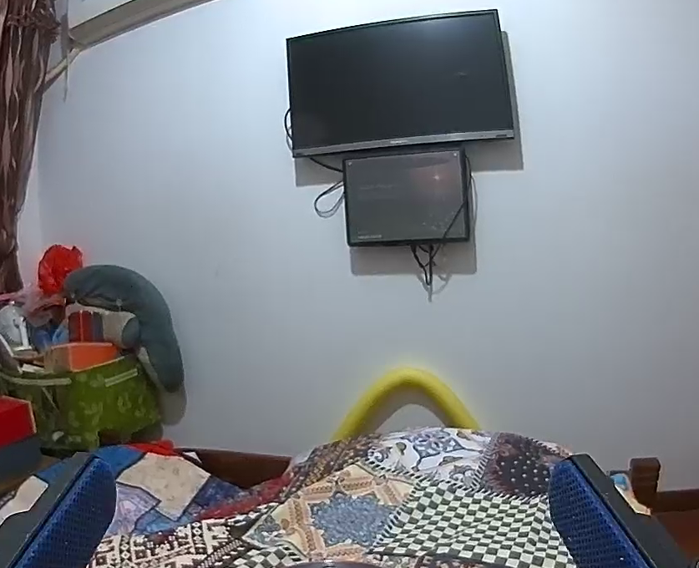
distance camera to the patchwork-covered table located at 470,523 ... 0.66 m
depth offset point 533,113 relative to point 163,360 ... -0.33 m
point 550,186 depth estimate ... 1.53 m
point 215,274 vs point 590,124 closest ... Point 590,124
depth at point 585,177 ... 1.50 m
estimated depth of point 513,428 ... 1.63 m
